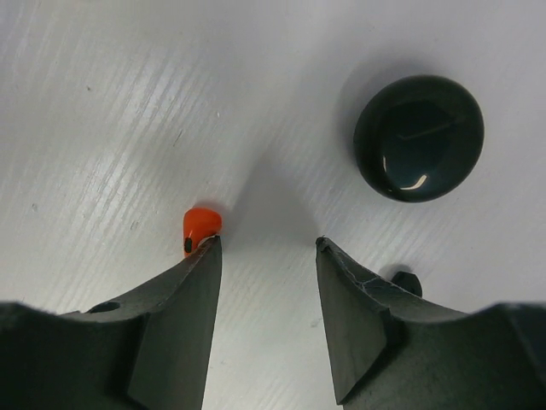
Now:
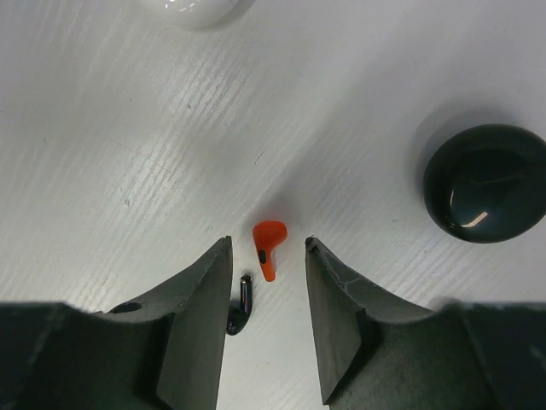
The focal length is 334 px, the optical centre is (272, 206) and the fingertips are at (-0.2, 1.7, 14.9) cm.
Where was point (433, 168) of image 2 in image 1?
[362, 129]
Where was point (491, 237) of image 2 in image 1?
[430, 194]
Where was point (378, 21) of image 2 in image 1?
out of view
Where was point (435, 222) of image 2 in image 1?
[371, 186]
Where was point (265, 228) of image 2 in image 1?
[195, 216]
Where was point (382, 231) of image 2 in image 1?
[321, 205]
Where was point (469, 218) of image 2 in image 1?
[408, 180]
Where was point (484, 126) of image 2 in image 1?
[406, 79]
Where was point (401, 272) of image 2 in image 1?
[346, 244]
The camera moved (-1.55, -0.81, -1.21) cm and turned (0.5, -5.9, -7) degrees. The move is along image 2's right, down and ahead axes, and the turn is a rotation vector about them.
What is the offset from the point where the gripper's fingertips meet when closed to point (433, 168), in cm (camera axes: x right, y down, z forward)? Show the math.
Same point in image 1: (362, 129)
Lens distortion: small
Without the rotation = (362, 129) rotated by (-0.5, 5.9, 7) degrees = (409, 143)
Disparity in y = 143 - 168 = -25 px
Pixels from centre = 143 - 206 = -63 px
Depth = (focal length · move down - pixels from centre · move ahead) / disparity = (334 · (-0.81) - (-63) · (-1.21)) / (-25) = (-270.54 - 76.23) / (-25) = -346.77 / (-25) = 13.9 cm
Right of the camera = (x - centre x) · depth / focal length = (433 - 272) · 13.9 / 334 = 6.7 cm
Down from the camera = (y - centre y) · depth / focal length = (168 - 206) · 13.9 / 334 = -1.6 cm
Offset = (right, down, depth) - fingertips = (6.7, -1.6, 13.9) - (-0.2, 1.7, 14.9) = (6.9, -3.3, -1.0) cm
Between the fingers? no
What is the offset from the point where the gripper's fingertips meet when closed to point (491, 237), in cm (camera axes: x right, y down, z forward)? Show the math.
Same point in image 1: (430, 194)
Lens distortion: small
Without the rotation = (430, 194) rotated by (-0.5, 5.9, 7) degrees = (474, 219)
Disparity in y = 219 - 237 = -18 px
Pixels from centre = 219 - 206 = 13 px
Depth = (focal length · move down - pixels from centre · move ahead) / disparity = (334 · (-0.81) - 13 · (-1.21)) / (-18) = (-270.54 - (-15.73)) / (-18) = -254.81 / (-18) = 14.2 cm
Right of the camera = (x - centre x) · depth / focal length = (491 - 272) · 14.2 / 334 = 9.3 cm
Down from the camera = (y - centre y) · depth / focal length = (237 - 206) · 14.2 / 334 = 1.3 cm
Offset = (right, down, depth) - fingertips = (9.3, 1.3, 14.2) - (-0.2, 1.7, 14.9) = (9.5, -0.4, -0.7) cm
Between the fingers? no
